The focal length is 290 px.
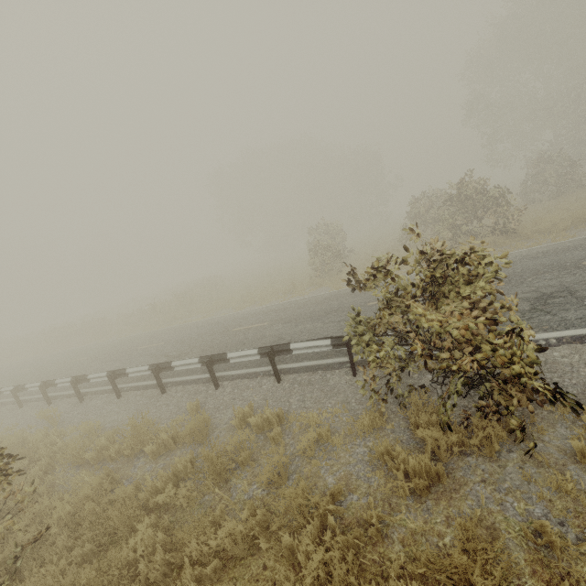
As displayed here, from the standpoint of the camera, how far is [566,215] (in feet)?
46.4

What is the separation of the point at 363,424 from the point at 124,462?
4.99m

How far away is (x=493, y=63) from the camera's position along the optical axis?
28672mm

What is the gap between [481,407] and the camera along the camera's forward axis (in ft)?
12.1

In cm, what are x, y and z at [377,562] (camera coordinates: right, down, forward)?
(90, 288, 312)

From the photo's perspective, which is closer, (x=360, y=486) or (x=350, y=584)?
(x=350, y=584)

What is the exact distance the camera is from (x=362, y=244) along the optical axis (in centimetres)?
3092

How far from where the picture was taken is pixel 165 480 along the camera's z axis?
490 cm

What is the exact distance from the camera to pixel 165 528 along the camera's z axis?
13.7ft

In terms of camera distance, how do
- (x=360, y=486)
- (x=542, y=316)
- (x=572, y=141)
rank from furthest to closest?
1. (x=572, y=141)
2. (x=542, y=316)
3. (x=360, y=486)

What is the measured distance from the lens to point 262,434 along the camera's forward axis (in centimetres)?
557

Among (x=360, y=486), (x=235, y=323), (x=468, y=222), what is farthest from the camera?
(x=468, y=222)

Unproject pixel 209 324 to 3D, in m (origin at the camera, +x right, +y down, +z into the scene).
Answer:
(-4.38, 1.65, 15.30)

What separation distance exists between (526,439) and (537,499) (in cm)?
86

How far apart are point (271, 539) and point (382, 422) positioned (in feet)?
7.49

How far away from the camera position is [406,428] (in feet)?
15.1

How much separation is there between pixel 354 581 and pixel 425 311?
2829 millimetres

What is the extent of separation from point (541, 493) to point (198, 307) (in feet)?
74.3

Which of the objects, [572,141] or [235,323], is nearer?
[235,323]

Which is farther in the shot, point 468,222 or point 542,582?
point 468,222
